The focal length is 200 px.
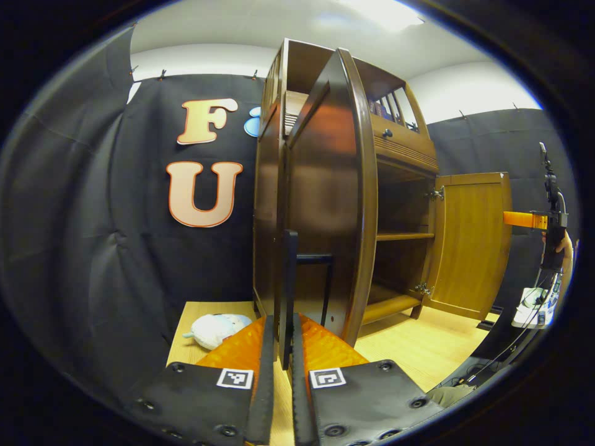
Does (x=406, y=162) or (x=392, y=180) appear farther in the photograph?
(x=392, y=180)

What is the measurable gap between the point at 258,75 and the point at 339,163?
1104 millimetres

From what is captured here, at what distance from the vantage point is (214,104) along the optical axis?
70.3 centimetres

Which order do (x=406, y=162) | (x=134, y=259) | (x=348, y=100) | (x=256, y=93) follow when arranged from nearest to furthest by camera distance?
(x=348, y=100) < (x=406, y=162) < (x=134, y=259) < (x=256, y=93)

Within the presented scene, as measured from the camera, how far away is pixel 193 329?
1.278 feet

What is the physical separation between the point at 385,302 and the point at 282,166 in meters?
0.62

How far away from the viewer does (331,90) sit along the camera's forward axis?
14.2 centimetres

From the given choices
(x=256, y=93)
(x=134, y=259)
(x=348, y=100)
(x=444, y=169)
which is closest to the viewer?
(x=348, y=100)

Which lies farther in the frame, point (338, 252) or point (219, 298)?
point (219, 298)

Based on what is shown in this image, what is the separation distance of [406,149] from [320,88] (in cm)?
43.1

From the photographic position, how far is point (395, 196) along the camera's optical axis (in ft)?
2.42

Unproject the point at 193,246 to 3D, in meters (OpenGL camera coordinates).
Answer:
(-0.424, -0.108, -0.723)

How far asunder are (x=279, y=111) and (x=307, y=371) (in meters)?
0.47

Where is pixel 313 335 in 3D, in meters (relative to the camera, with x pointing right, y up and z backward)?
(0.012, -0.078, -0.104)

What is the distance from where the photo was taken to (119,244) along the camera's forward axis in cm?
53.9

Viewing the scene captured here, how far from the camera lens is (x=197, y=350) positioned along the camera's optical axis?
37.4cm

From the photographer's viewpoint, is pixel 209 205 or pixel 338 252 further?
pixel 209 205

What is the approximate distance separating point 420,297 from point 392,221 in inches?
14.30

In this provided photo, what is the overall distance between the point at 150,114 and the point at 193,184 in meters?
0.48

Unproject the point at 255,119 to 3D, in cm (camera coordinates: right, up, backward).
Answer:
(-18.0, 53.6, -77.7)

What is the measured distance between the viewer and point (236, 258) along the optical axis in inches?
31.21

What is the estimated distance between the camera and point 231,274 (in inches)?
31.32

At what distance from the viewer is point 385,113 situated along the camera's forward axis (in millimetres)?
707
